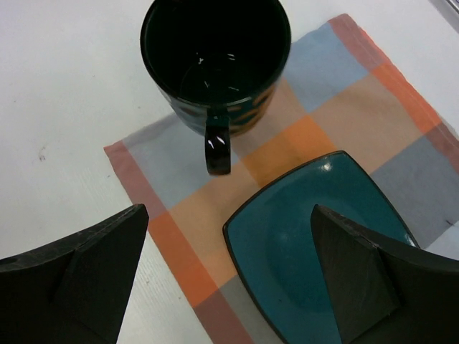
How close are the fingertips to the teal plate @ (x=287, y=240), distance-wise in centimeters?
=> 18.3
